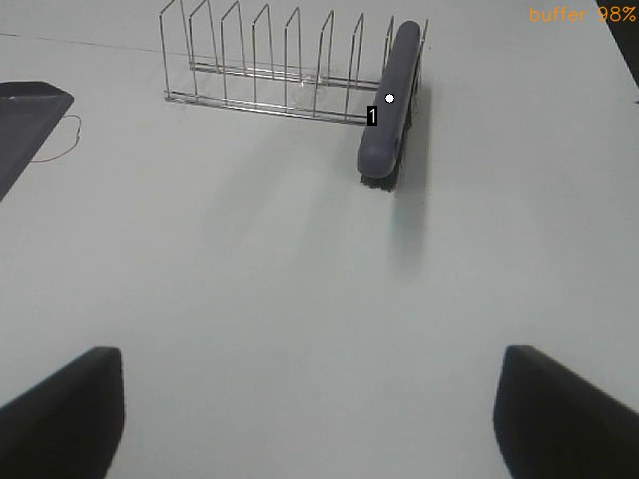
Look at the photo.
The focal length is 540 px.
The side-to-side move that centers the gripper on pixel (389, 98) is 7.5cm right.
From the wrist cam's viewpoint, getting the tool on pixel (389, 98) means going up.
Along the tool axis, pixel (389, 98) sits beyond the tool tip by 37.5cm.
